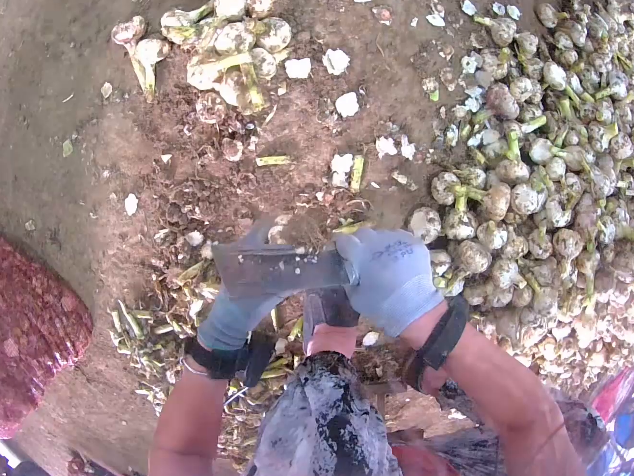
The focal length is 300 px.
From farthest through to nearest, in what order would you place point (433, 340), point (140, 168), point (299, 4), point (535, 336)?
point (535, 336), point (140, 168), point (299, 4), point (433, 340)

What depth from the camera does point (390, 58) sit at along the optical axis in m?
0.40

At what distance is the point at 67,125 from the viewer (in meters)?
0.36

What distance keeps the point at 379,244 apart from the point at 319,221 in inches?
8.62

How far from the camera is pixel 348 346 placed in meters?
0.45

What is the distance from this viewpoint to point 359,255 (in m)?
0.27

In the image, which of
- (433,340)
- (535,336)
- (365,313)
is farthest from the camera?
(535,336)

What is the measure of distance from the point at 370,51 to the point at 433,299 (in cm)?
36.8

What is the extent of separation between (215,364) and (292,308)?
0.25m

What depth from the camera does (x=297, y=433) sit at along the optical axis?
20.6 centimetres

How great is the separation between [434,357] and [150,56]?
0.53m

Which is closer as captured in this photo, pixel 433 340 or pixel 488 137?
pixel 433 340

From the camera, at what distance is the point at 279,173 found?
0.46 metres

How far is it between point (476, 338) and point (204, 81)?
46.4 centimetres

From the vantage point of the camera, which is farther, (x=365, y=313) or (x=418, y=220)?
(x=418, y=220)

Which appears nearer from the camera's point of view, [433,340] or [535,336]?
[433,340]

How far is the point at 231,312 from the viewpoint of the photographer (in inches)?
11.16

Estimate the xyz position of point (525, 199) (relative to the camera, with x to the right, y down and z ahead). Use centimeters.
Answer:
(32.8, -5.8, 38.2)

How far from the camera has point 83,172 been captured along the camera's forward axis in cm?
40.0

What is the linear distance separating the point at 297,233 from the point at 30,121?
1.900ft

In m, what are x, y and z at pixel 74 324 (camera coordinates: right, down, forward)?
(-0.500, 0.185, 0.447)

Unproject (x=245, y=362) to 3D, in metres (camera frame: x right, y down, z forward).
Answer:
(-0.084, 0.150, 0.329)

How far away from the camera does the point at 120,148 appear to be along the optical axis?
402mm
